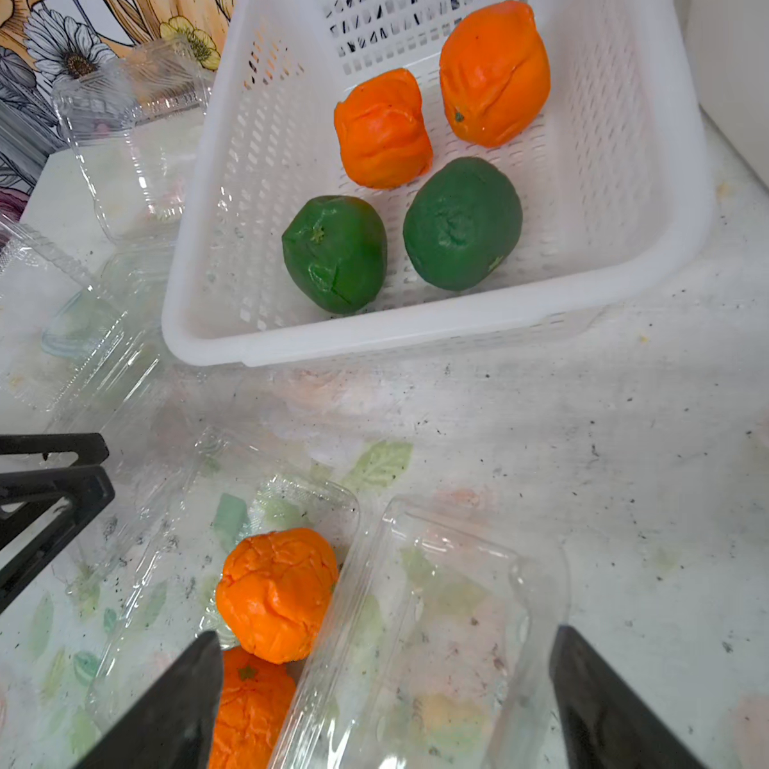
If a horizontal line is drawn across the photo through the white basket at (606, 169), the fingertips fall below it.
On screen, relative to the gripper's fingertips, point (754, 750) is lower.
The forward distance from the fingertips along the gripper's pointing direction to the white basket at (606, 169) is 20 cm.
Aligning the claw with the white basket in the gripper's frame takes 12 cm to the right and 9 cm up.
